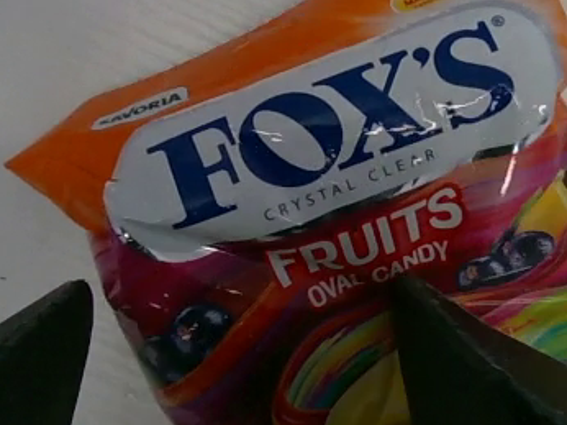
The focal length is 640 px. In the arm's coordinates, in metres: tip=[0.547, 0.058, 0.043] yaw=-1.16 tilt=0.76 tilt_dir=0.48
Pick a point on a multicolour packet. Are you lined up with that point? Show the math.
Multicolour packet: at (384, 194)
Spot straight below the gripper: (244, 288)
Error right in the picture ≈ 0.030 m
Error up in the picture ≈ 0.024 m
Picture right, in the arm's axes = (cos(yaw), sin(yaw)) = (cos(-1.16), sin(-1.16)) = (0.399, -0.917)
Picture up, in the arm's axes = (-sin(yaw), cos(yaw)) = (0.917, 0.399)
Move = error right · picture right + error up · picture up = 0.030 · (0.399, -0.917) + 0.024 · (0.917, 0.399) = (0.034, -0.018) m
Goal = tip + move = (0.547, 0.058) + (0.034, -0.018) = (0.581, 0.040) m
Length of the move = √(0.034² + (-0.018)²) = 0.038 m
Lined up (within 0.02 m)? 0.038 ≥ 0.02, so no
